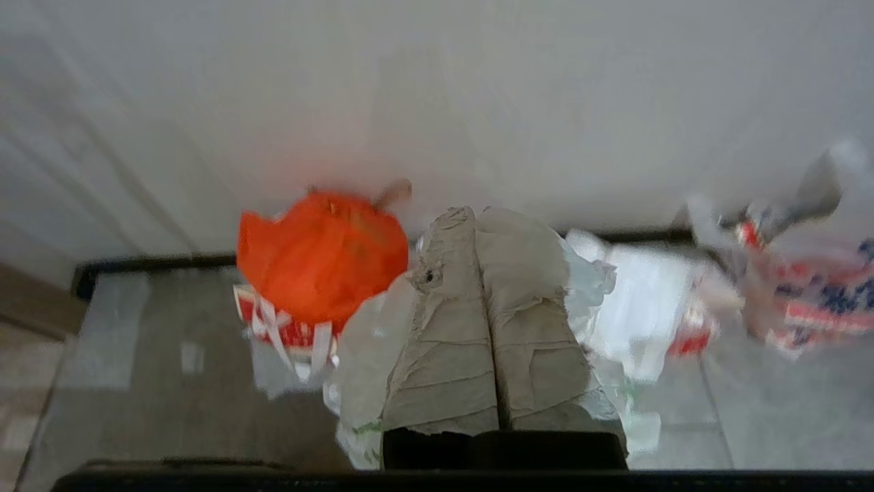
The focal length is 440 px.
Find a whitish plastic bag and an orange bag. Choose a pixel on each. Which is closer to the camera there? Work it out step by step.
Whitish plastic bag: pixel (799, 258), depth ≈ 69.4 cm
Orange bag: pixel (319, 257), depth ≈ 60.3 cm
Depths: 60.3 < 69.4
Closer: orange bag
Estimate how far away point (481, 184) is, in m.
0.72
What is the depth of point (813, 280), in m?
0.69
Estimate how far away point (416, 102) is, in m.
0.56
